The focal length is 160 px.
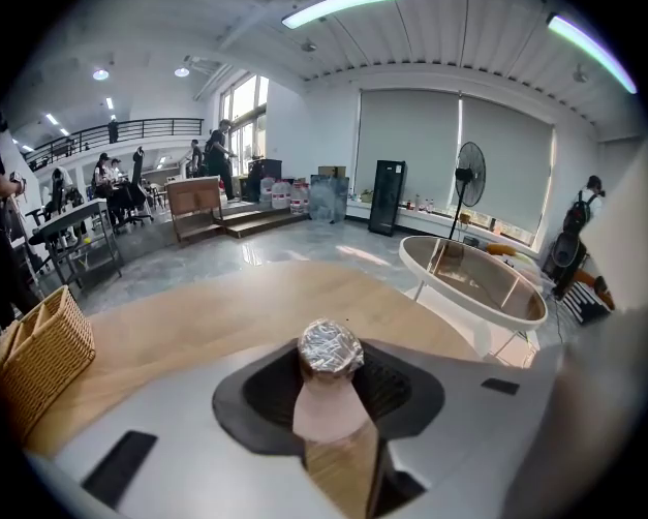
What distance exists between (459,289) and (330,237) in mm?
1585

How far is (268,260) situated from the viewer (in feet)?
4.620

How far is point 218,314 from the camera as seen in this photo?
0.708ft

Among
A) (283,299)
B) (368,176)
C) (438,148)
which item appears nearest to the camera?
(283,299)

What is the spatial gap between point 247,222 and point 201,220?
68.2cm

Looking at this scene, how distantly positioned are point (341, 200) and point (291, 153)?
72.84 inches

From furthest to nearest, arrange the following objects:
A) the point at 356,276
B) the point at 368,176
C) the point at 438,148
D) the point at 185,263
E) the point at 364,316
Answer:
the point at 368,176
the point at 438,148
the point at 185,263
the point at 356,276
the point at 364,316

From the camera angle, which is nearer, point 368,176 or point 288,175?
point 368,176

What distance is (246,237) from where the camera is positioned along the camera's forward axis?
192.5 centimetres

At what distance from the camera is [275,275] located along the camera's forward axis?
0.326m

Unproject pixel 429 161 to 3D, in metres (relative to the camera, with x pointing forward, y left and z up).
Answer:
(2.094, -1.781, 1.670)

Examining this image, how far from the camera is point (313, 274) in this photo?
0.338 m

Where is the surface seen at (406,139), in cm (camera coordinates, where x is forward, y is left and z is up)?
(214.3, -143.8, 212.0)

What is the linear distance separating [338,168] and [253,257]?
241.3 centimetres

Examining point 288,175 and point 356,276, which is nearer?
point 356,276

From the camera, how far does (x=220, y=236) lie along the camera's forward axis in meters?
1.923

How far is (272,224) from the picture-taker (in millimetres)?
2294

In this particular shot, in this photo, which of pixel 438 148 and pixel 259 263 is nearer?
pixel 259 263

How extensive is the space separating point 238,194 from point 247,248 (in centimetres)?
314.6

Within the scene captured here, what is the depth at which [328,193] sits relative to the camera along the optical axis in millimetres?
2567

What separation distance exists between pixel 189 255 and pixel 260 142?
4.398 meters

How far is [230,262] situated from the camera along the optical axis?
1.326 metres

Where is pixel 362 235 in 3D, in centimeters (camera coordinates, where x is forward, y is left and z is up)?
(224.1, -56.2, 35.9)
